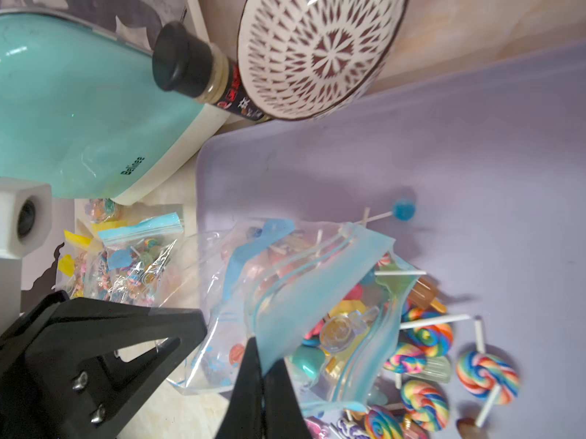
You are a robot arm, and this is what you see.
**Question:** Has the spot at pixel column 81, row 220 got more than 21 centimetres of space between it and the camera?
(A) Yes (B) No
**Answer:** A

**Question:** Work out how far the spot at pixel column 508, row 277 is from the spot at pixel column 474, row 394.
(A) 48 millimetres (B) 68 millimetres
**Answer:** B

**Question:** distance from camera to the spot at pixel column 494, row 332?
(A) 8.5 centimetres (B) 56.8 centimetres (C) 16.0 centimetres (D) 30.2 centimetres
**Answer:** C

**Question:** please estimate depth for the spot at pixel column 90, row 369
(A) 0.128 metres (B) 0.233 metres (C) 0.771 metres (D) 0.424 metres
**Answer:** A

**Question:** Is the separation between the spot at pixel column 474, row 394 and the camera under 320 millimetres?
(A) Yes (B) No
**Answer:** A

